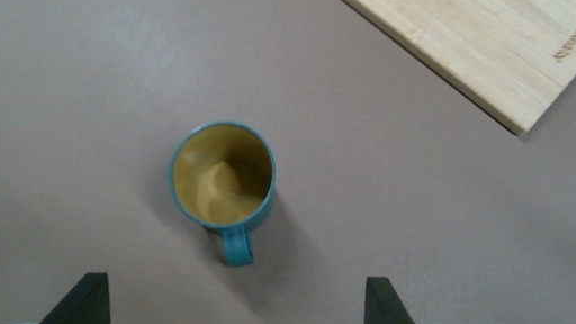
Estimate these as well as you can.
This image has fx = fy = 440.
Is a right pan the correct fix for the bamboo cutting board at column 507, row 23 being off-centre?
yes
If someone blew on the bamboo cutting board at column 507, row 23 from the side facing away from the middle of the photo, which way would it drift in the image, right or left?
left
